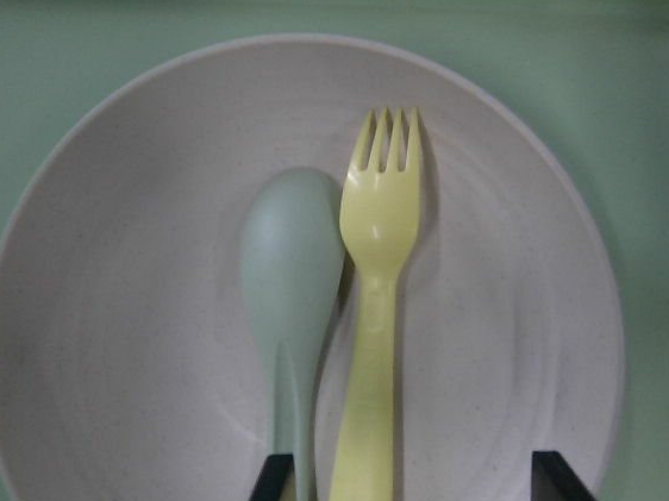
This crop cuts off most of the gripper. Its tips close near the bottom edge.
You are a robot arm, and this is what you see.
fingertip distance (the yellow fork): 3.2 inches
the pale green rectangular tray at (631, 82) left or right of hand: right
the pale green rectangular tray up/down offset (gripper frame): 4.8 inches up
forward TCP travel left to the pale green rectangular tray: 1.7 inches
